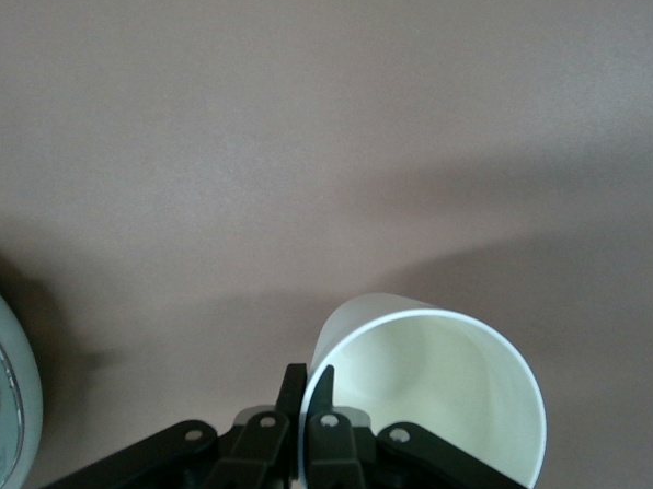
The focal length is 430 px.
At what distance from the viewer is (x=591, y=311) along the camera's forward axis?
0.27 metres

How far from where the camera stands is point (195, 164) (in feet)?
0.91

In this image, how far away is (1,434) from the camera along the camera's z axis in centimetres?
24.8

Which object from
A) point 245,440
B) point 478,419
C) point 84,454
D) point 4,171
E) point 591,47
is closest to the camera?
point 245,440

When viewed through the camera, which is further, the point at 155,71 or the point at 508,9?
the point at 155,71

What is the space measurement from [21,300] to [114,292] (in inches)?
2.71

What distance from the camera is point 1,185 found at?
28.9cm

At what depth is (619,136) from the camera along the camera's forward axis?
0.26 metres

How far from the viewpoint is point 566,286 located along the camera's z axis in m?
0.27

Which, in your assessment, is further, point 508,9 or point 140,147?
point 140,147

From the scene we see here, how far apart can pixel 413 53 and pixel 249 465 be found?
244 mm

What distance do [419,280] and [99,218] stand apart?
0.22m

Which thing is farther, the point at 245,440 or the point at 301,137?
the point at 301,137

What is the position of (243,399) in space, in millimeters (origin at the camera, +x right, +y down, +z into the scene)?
(-58, 109, 299)

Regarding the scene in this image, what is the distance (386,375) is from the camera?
0.739 feet

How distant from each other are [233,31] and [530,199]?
0.702 ft

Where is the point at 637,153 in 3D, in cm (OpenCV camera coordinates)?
(19.2, -5.6, 25.6)

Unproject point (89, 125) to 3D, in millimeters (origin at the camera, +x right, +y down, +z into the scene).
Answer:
(-155, -78, 279)

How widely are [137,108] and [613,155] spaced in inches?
11.89

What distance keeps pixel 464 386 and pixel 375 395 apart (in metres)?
0.05

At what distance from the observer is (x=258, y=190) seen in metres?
0.28

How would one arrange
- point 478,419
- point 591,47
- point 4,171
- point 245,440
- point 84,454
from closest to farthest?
point 245,440, point 478,419, point 591,47, point 4,171, point 84,454

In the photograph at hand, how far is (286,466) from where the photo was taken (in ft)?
0.39
